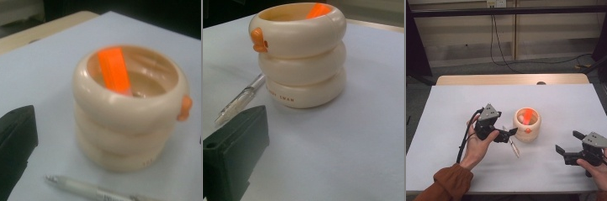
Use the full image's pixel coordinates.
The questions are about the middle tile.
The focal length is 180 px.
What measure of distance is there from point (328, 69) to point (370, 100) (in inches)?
2.71

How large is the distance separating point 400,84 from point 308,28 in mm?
148

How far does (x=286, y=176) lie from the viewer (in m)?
0.157

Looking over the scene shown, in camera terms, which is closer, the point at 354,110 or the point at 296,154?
the point at 296,154

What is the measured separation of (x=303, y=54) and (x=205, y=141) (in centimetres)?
12.5

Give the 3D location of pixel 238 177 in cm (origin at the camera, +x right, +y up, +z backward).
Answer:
(-2.3, -2.8, -7.1)

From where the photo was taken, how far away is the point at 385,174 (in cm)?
14.0

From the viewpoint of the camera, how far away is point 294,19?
23.1 cm

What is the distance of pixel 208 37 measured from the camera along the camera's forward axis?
0.484 meters

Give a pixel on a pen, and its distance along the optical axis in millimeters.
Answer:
(240, 100), 239 millimeters

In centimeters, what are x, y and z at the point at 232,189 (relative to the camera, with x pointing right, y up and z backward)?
(-2.4, -3.1, -6.8)

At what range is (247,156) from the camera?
0.077 meters

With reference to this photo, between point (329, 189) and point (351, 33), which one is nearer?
point (329, 189)

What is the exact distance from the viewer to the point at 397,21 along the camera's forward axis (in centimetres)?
123.9

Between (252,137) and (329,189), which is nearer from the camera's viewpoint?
(252,137)

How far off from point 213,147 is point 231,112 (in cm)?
17.0

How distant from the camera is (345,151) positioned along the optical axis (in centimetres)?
16.4

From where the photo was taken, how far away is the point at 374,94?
0.727ft
